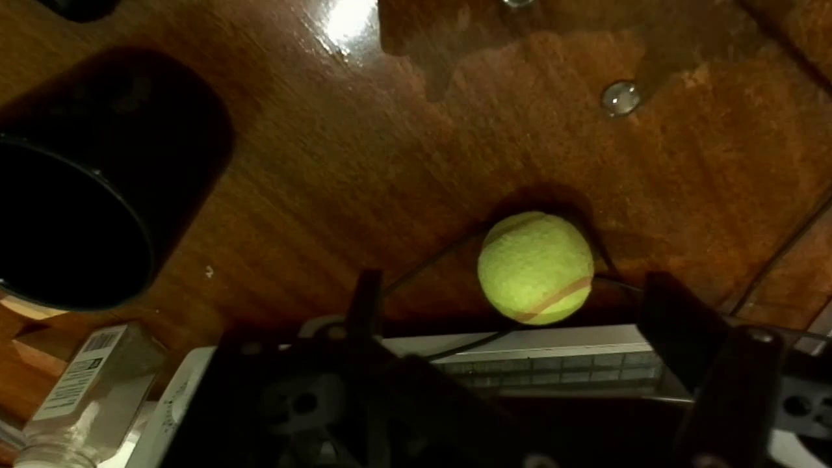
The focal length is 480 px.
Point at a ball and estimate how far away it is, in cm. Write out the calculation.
Location: (537, 268)
Edge pixels: (479, 283), (592, 253)
Size in the image = √((592 - 479)² + (283 - 253)²) = 117 px
Real size ≈ 6.2 cm
Distance from the camera = focal length · real size / size in the image = 480 · 6.2 / 117 = 25.4 cm
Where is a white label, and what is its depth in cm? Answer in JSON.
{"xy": [85, 370], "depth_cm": 31.5}
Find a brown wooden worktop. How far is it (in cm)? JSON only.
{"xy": [390, 162], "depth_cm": 26.7}
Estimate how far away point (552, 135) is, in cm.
25.7
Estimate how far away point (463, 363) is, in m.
0.32
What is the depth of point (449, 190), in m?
0.28
